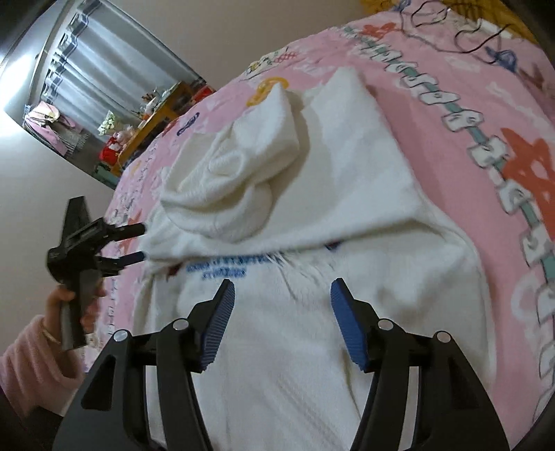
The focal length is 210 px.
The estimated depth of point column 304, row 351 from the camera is 7.6 inches.
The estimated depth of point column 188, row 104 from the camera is 61.2 inches.
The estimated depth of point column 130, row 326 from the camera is 15.3 inches.
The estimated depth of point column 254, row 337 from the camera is 8.9 inches.
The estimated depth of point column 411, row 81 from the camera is 10.1 inches.
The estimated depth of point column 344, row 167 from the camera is 9.1 inches.
